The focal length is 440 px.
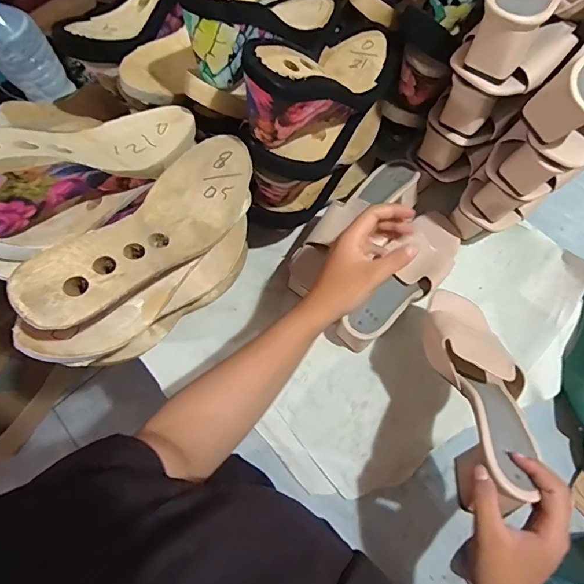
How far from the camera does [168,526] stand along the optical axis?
254mm

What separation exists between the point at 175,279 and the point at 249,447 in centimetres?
25.6

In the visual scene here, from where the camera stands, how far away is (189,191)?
16.57 inches

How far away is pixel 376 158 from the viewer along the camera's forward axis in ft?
2.17

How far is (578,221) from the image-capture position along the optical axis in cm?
64.8

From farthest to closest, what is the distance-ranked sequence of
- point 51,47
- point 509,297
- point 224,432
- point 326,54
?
point 51,47 → point 509,297 → point 326,54 → point 224,432

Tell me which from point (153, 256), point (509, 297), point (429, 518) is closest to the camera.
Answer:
point (153, 256)

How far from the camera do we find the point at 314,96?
365mm

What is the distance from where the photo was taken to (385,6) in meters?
0.48

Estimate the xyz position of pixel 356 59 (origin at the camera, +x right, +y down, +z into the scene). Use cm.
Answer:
(7.2, -25.9, 47.4)

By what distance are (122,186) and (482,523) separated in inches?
16.93

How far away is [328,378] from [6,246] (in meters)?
0.39

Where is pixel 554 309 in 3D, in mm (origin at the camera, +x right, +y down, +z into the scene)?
(337, 22, 561)

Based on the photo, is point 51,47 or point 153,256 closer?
point 153,256

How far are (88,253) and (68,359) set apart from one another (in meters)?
0.10

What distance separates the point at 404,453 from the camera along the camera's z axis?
21.79 inches

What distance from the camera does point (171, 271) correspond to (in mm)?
438

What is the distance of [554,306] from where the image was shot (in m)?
0.56

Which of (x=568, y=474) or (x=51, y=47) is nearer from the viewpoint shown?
(x=568, y=474)

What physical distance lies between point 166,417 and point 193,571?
0.19m

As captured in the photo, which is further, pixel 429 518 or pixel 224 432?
pixel 429 518

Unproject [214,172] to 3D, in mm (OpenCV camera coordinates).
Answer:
(-74, -116, 422)

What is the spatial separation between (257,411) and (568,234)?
52.9cm
